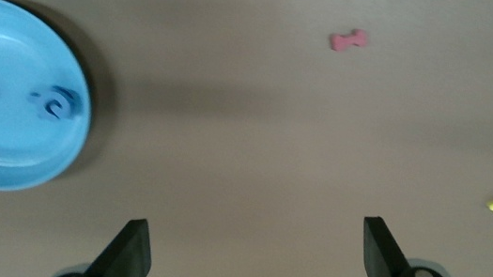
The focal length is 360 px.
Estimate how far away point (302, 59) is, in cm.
37.2
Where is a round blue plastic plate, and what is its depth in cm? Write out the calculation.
Location: (34, 96)
Opposite edges: (34, 17), (34, 185)
Span in pixels = 185 − 17 = 168 px
True span ≈ 17.1 cm
Depth = focal length × true span ÷ span in pixels = 360 × 17.1 ÷ 168 = 36.6 cm
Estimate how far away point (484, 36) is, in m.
0.371
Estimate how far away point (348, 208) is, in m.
0.421
